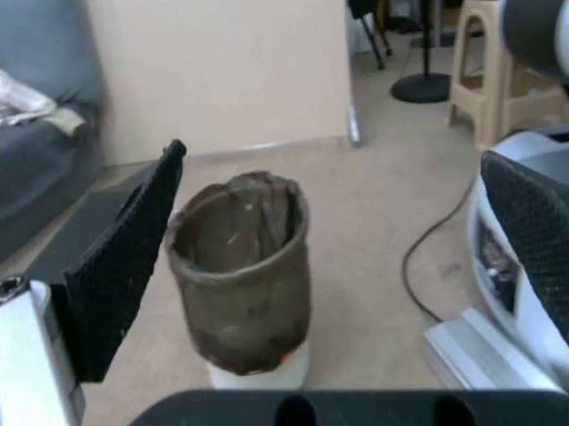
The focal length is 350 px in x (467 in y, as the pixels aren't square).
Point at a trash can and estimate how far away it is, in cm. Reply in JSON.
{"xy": [235, 242], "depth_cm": 72.2}
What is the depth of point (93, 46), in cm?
148.9
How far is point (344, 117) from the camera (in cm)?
157.1
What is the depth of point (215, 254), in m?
0.70
